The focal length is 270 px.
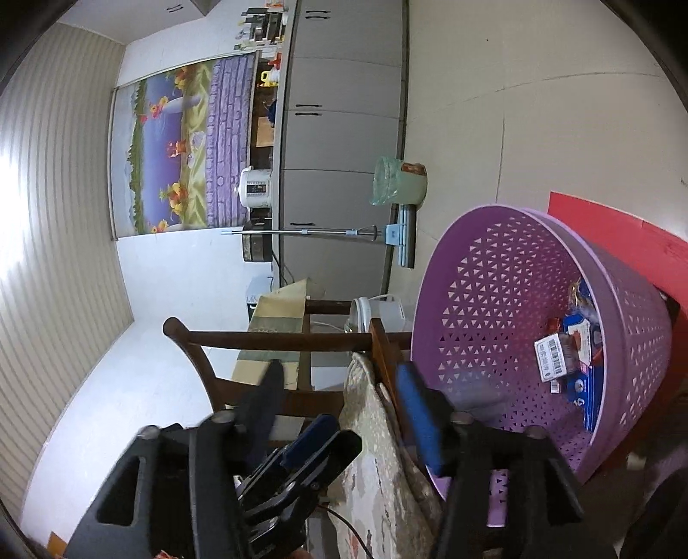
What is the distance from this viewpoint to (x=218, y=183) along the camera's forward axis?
1851mm

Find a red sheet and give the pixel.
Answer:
[624, 241]

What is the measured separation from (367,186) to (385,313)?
821 mm

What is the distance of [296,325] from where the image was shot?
1.11m

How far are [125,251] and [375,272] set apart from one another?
2401 millimetres

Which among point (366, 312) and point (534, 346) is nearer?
point (534, 346)

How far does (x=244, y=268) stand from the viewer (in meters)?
2.18

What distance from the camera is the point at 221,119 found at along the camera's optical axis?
1609 millimetres

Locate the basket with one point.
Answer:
[495, 301]

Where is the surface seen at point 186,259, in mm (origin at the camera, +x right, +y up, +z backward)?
(-1382, 339, -2094)

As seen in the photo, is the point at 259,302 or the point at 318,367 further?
the point at 318,367

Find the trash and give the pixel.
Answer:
(572,357)

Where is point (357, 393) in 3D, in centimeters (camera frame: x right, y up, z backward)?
(3.5, -18.9, -49.2)

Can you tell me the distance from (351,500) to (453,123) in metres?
1.30

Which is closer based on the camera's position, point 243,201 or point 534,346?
point 534,346

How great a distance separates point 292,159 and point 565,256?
1491 millimetres

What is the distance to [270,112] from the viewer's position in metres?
1.28

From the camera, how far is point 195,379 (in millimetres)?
1738

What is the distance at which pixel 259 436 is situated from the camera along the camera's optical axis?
0.08 meters

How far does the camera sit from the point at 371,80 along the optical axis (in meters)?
1.18
